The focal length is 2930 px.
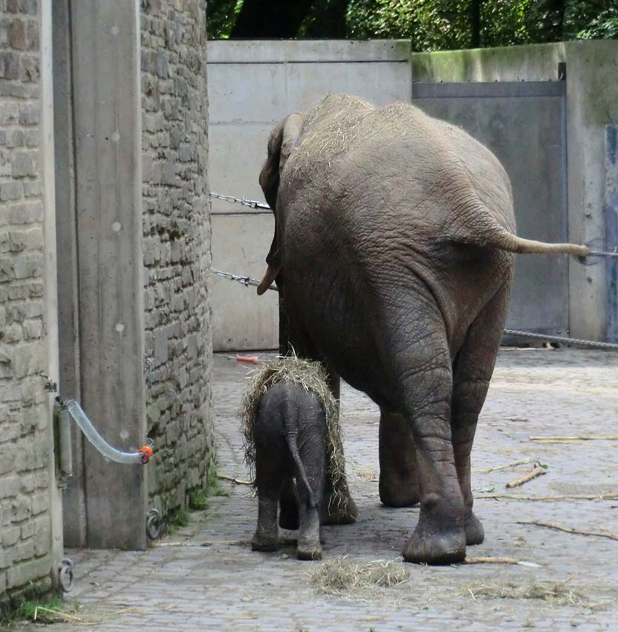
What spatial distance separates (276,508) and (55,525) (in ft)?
6.77

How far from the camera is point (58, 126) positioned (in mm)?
14258

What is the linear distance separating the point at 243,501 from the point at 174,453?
49.1 inches

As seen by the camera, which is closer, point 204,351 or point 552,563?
point 552,563

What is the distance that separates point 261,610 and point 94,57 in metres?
3.41

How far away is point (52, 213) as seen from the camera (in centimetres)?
1233

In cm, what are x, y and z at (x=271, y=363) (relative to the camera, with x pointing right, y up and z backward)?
(-18, -24, -1440)

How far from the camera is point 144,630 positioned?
37.2 feet

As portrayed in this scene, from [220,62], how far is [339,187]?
17650 mm

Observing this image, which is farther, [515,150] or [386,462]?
[515,150]

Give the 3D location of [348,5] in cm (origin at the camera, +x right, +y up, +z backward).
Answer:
(68, 528, -4984)

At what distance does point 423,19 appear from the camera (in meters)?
53.7

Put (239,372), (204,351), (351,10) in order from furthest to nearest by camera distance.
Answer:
1. (351,10)
2. (239,372)
3. (204,351)

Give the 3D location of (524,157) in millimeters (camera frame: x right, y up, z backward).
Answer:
(2334, 1715, -31656)

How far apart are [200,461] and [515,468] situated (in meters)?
2.71

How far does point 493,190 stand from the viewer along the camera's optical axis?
1387 centimetres

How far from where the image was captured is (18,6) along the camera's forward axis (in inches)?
459

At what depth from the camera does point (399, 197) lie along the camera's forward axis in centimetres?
1321

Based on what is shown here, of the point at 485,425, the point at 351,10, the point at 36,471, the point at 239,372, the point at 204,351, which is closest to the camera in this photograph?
the point at 36,471

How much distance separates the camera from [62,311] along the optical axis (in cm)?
1440

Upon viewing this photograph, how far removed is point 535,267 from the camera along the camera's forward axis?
31594mm

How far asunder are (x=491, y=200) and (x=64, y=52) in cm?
222

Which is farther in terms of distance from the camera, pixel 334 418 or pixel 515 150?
pixel 515 150
